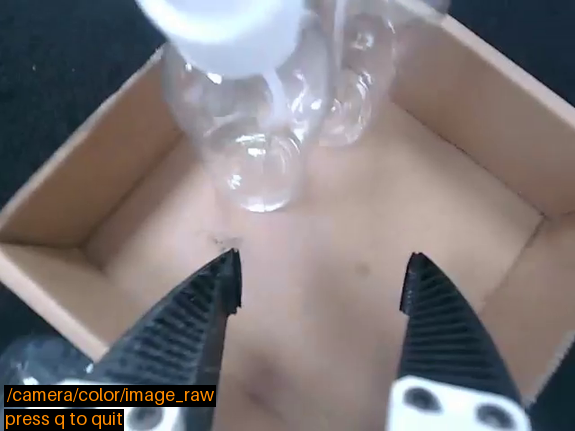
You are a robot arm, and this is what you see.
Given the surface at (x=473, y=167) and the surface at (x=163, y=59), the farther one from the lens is the surface at (x=473, y=167).
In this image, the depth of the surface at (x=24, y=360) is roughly 15.4 centimeters.
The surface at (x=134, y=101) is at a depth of 13.7 centimeters.
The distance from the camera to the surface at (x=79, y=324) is 11.9 centimeters.
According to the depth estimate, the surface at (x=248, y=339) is 17.0 centimeters from the camera.
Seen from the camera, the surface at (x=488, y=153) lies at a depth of 17.2 centimeters.
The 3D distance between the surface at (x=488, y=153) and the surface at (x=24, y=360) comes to 20.1 centimeters.
